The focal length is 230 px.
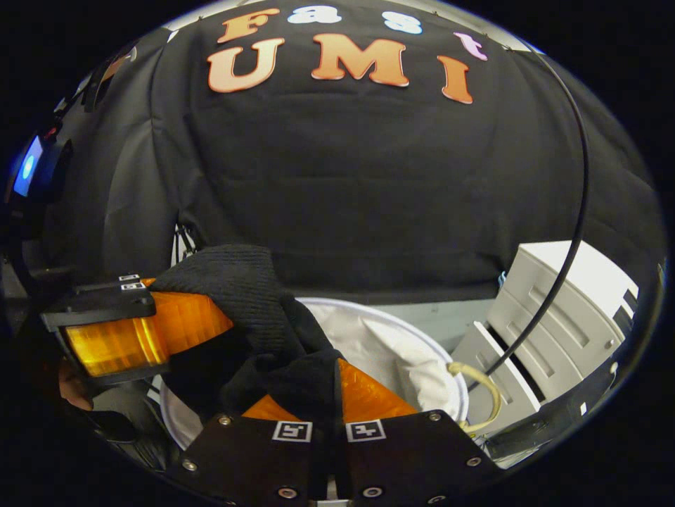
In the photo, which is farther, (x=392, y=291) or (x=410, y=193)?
(x=392, y=291)

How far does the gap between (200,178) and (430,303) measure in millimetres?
1306

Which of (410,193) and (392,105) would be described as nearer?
(392,105)

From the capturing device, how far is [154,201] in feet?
2.26

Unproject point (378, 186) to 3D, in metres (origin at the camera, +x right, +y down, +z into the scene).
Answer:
(0.164, -0.297, 0.838)

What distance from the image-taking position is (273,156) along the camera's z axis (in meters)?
0.77

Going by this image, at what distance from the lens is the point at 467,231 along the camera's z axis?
969mm

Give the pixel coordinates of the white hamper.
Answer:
[394, 345]

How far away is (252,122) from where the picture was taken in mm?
680

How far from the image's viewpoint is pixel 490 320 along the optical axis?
1.468 feet

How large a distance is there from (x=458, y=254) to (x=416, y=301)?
1.158 feet

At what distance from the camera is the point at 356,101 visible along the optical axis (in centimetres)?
63.6

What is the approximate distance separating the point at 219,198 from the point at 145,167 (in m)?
0.39

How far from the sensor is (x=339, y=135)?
2.358ft

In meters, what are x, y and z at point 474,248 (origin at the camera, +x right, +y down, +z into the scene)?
(0.721, -0.036, 1.023)

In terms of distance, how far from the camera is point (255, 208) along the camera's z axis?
89.2 centimetres

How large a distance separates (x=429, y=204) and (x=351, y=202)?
0.34m

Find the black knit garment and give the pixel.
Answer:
[240,282]
